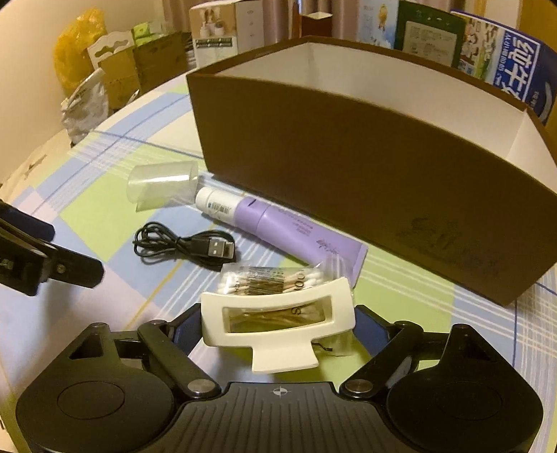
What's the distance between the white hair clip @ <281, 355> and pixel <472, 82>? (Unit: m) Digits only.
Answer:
0.384
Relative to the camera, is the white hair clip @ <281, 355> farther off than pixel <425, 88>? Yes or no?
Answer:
No
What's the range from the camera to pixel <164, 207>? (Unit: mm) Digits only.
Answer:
266
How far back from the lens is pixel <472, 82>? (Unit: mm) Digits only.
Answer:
248
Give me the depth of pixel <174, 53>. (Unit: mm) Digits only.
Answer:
1095
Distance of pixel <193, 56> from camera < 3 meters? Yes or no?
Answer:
Yes
